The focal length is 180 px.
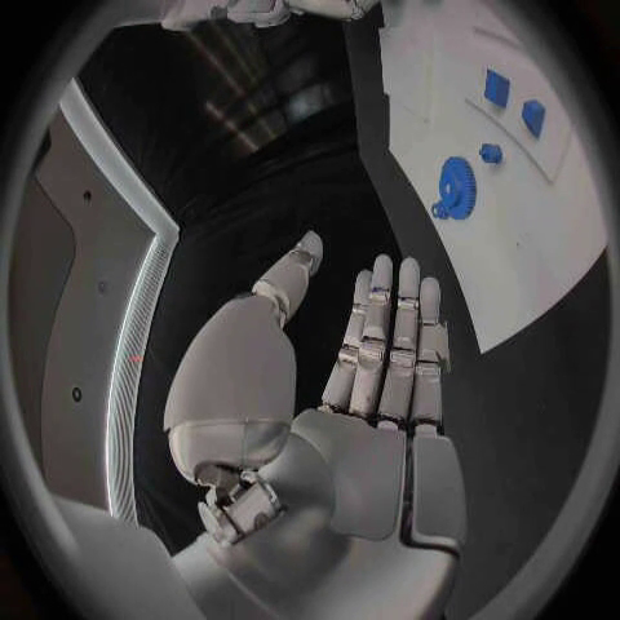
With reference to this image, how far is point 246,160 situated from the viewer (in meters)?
1.065

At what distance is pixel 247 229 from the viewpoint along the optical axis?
0.990 meters

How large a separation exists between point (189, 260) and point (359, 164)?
1.312m

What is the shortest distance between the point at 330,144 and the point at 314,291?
87.6 centimetres

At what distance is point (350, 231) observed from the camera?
0.756 metres

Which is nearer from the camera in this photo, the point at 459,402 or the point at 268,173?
the point at 459,402

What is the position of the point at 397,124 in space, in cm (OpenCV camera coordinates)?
(16.4, -28.7, 24.3)

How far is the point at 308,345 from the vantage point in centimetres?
62.0

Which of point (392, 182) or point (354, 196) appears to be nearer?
point (392, 182)

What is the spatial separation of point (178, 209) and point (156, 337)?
3.267 ft

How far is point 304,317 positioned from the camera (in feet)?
2.168

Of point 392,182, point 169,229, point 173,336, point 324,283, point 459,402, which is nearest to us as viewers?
point 459,402

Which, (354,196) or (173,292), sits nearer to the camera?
(354,196)

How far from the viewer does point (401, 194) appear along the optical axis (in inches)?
13.56

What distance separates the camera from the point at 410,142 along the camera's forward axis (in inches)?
8.80

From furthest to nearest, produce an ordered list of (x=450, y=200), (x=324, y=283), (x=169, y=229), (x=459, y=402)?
(x=169, y=229) → (x=324, y=283) → (x=459, y=402) → (x=450, y=200)

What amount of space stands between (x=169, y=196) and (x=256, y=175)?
88.8 centimetres

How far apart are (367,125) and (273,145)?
2.814 feet

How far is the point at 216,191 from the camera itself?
1.246m

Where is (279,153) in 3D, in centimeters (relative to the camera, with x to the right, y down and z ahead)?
(-24.0, -89.8, 105.7)

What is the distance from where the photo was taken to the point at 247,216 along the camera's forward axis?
1.036m

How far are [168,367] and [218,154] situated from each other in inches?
48.32

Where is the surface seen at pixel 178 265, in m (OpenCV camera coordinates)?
(-1.104, -0.286, 1.173)
